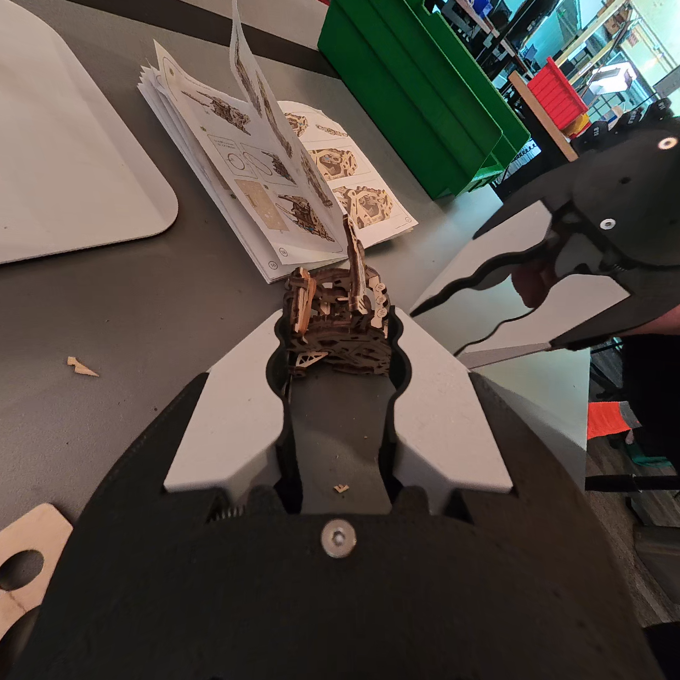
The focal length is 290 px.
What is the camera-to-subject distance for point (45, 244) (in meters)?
0.126

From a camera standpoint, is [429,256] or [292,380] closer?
[292,380]

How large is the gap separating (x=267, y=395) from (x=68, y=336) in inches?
4.04

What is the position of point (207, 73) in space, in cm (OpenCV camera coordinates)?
(-11.2, -22.5, 24.1)

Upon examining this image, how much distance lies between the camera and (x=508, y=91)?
334.2 cm

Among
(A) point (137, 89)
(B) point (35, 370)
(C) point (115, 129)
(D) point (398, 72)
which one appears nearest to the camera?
(B) point (35, 370)

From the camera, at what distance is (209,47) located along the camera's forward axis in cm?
25.7

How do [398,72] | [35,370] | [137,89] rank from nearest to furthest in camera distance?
[35,370], [137,89], [398,72]

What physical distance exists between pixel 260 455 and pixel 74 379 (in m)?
0.103

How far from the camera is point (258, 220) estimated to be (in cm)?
17.8

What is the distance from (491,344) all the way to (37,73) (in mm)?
296

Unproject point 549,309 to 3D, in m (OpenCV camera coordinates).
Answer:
(0.116, -0.017, 0.158)

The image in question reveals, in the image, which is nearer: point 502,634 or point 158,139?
point 502,634

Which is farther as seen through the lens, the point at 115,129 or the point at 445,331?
the point at 445,331

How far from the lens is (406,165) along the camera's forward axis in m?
0.394

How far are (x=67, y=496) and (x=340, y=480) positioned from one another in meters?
0.116

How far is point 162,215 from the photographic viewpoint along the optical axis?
16.2cm

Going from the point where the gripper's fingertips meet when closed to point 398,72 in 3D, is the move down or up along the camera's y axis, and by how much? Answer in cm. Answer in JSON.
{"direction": "up", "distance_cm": 30.5}

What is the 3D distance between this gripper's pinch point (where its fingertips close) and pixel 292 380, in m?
0.052

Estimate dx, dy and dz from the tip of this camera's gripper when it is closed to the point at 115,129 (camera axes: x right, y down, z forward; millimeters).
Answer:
(-132, -108, 16)

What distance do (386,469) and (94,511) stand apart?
0.145 meters

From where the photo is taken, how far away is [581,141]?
4.305 feet

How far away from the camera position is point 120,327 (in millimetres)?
132

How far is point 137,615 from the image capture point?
4.1 cm

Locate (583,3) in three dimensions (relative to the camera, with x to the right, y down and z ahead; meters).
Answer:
(3.481, -4.810, 4.072)

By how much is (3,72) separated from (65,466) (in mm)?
200

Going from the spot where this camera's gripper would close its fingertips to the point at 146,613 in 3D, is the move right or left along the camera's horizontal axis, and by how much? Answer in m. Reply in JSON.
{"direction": "left", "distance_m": 0.028}
